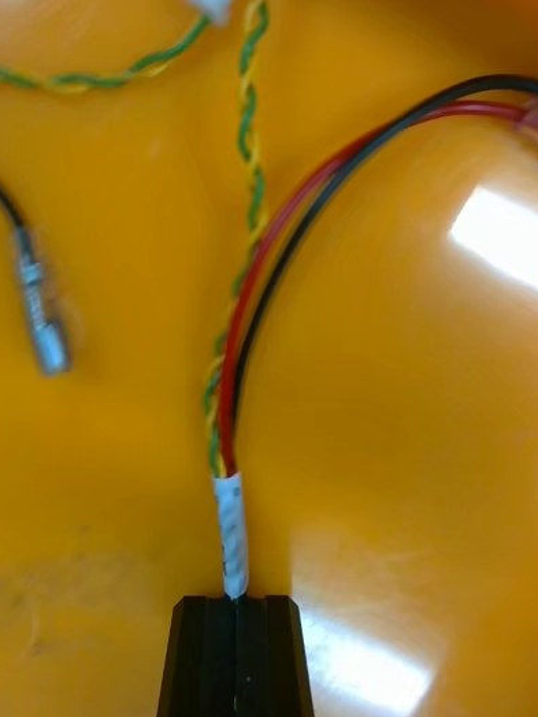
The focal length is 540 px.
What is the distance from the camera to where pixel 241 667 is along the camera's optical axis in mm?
87

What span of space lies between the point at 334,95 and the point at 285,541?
7.5 centimetres

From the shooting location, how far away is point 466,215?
0.276ft

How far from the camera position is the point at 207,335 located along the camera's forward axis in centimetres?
8.6

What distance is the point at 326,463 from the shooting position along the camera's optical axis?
95mm

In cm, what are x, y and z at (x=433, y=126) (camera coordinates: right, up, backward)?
(2.4, 3.4, -7.9)

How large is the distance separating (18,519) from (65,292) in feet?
0.138

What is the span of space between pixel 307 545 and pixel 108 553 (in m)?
0.036

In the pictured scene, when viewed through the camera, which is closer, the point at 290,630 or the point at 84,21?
the point at 84,21

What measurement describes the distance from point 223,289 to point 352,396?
0.028 m

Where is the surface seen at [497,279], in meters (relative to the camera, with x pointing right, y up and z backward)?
(0.036, 0.013, -0.088)

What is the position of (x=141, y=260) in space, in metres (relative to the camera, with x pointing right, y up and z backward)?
(-0.019, 0.015, -0.081)

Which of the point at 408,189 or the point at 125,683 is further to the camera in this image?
the point at 125,683

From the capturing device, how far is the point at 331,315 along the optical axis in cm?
8.7

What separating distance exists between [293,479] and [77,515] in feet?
0.126

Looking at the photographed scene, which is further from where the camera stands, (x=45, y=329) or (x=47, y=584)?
(x=47, y=584)

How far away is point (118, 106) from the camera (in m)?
0.074

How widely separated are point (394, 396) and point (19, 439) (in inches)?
2.49

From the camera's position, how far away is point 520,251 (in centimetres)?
8.7

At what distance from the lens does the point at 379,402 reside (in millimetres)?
92

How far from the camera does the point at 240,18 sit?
7.2cm
